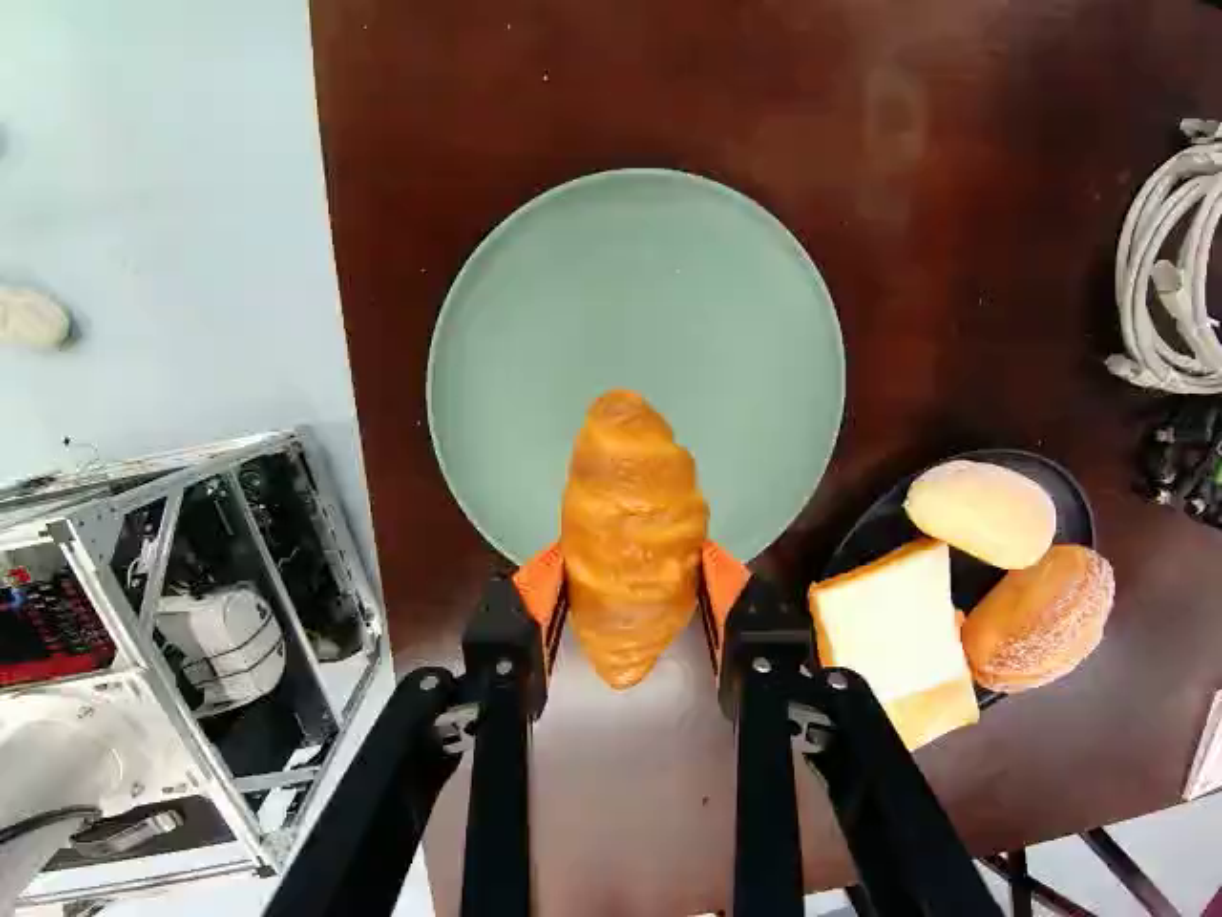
<question>Would turning the camera left reduce the error in centring the black plate at 884,526?</question>
<answer>No</answer>
<question>Of left or right, which half of the picture contains the black plate at 884,526?</question>
<answer>Right</answer>
